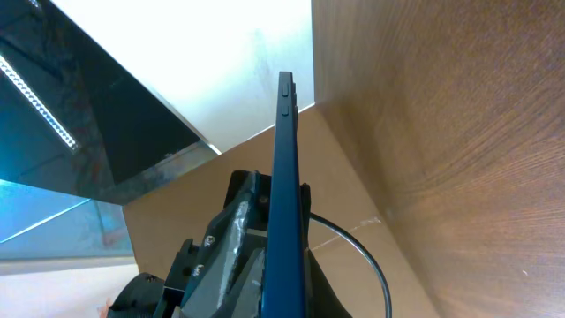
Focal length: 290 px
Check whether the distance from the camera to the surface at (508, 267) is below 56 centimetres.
yes
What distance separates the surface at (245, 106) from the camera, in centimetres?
80.0 centimetres
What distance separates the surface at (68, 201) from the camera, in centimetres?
105.0 centimetres
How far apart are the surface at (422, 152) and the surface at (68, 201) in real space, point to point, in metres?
1.187 metres
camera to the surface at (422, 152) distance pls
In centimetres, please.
42.4 centimetres
